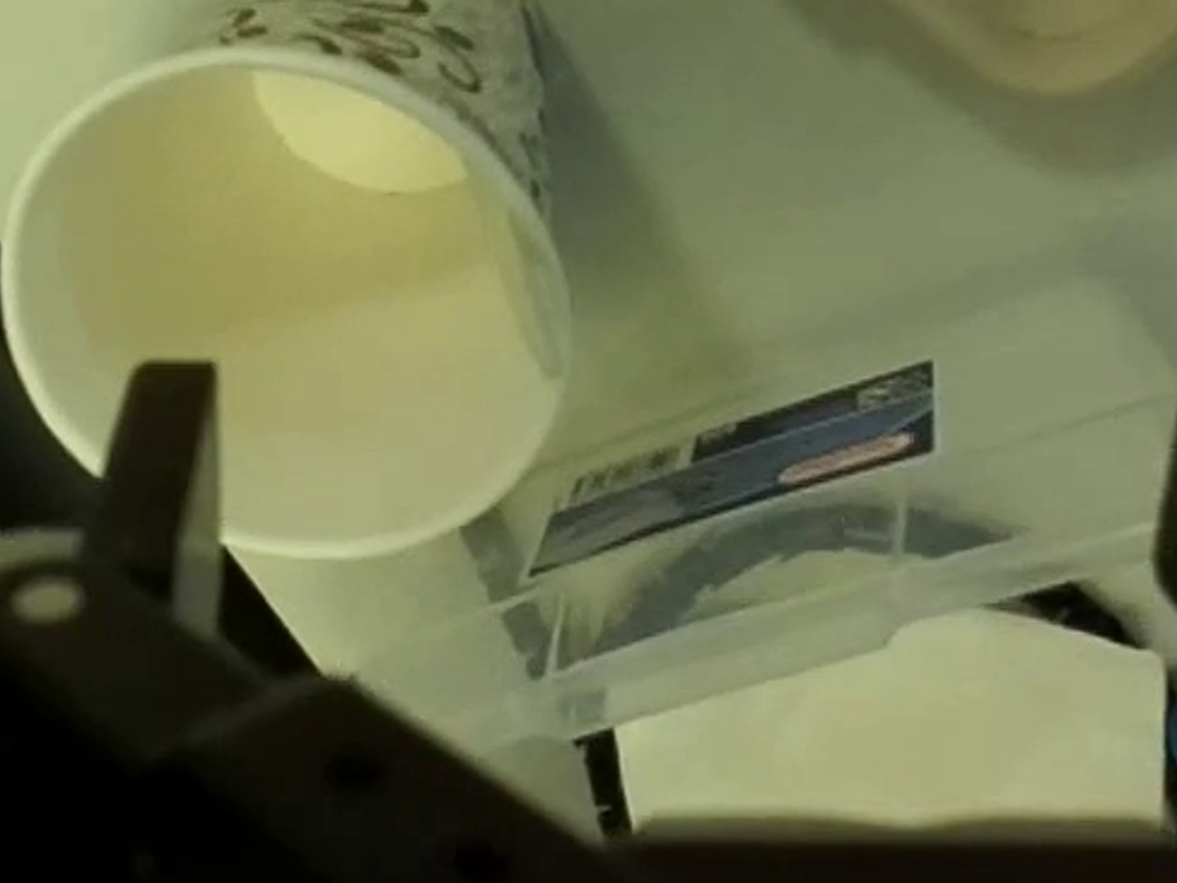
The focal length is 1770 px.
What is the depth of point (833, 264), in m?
0.374
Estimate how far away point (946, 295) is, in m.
0.372
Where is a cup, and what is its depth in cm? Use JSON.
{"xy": [283, 196], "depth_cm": 36.1}
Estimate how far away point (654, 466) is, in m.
0.384
